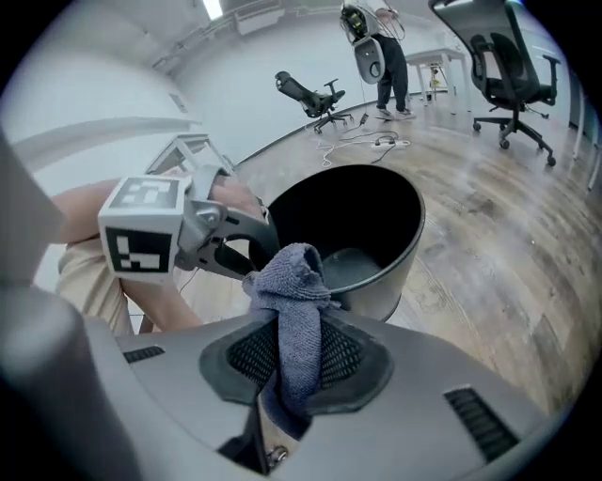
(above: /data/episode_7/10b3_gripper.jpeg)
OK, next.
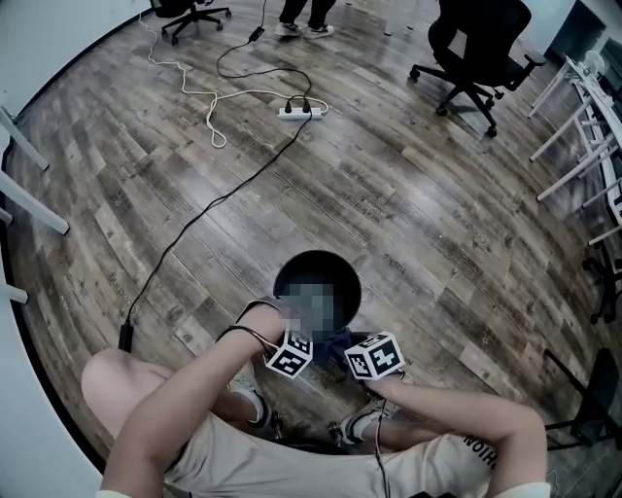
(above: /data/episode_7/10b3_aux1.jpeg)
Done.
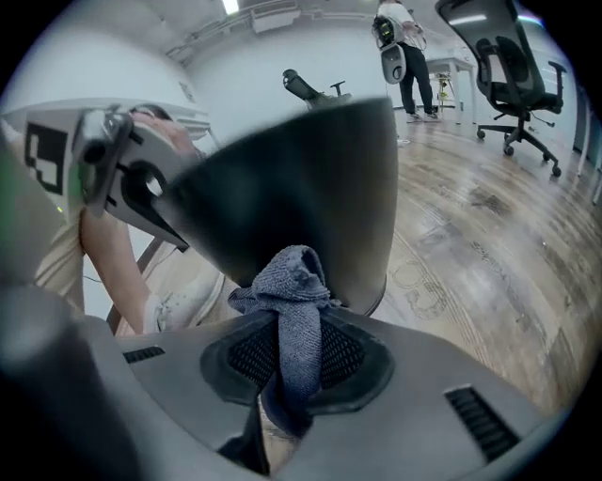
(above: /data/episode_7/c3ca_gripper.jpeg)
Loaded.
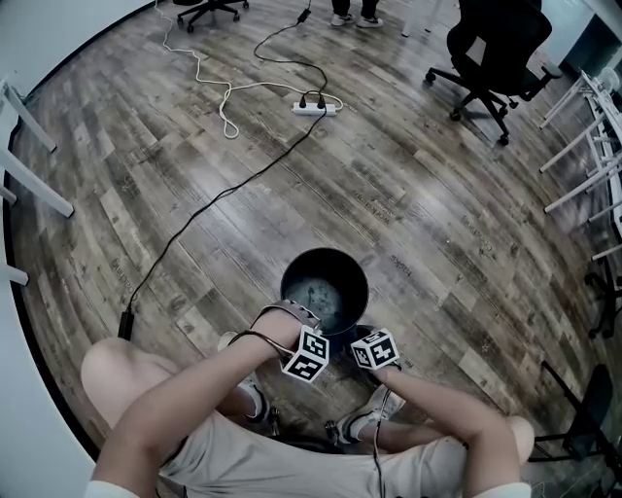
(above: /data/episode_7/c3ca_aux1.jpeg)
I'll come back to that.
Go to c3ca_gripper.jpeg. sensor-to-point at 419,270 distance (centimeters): 21
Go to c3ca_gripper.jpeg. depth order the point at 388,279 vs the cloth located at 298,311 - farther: point at 388,279
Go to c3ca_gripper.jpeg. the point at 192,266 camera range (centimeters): 49
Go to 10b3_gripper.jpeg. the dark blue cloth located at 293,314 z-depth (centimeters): 9
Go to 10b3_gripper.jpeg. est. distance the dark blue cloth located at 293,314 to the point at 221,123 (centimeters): 409
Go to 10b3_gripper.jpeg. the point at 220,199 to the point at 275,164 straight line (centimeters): 170
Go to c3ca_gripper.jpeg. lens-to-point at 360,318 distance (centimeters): 8
